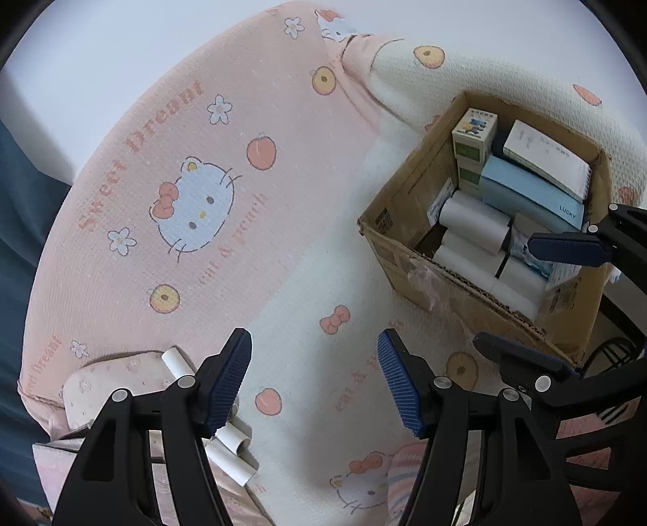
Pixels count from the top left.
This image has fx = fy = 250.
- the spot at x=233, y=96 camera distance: 34.1 cm.
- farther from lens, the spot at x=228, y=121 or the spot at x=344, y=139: The spot at x=344, y=139.
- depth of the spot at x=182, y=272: 37.8 cm.
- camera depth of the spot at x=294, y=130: 40.4 cm.
